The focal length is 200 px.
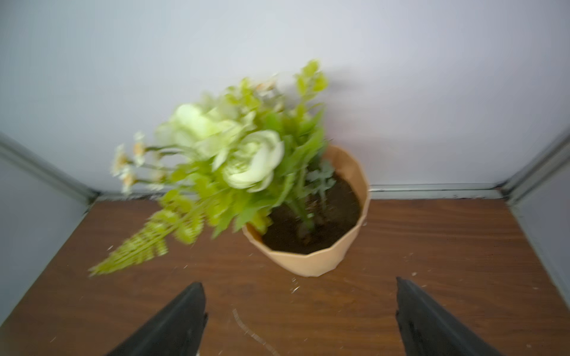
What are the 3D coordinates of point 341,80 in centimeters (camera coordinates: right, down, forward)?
(7.5, -13.6, 29.7)

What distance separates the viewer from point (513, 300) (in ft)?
1.148

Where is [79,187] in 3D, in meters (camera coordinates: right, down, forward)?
(-0.626, 0.025, 0.588)

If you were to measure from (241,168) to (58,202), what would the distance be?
0.732 meters

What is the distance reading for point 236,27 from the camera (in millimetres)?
256

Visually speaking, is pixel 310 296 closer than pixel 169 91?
No

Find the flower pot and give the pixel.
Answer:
(324, 255)

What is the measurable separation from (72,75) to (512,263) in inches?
33.40

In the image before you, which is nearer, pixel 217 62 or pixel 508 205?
pixel 217 62

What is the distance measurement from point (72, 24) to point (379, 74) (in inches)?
17.11

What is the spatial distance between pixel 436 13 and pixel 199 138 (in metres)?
0.297

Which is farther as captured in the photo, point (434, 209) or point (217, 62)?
point (434, 209)

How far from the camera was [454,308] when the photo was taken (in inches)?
13.92

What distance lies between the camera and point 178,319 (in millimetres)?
76

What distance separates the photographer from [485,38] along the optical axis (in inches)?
9.67

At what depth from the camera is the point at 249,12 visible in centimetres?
24.5

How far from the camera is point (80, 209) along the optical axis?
23.78 inches

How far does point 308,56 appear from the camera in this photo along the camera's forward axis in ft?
0.902
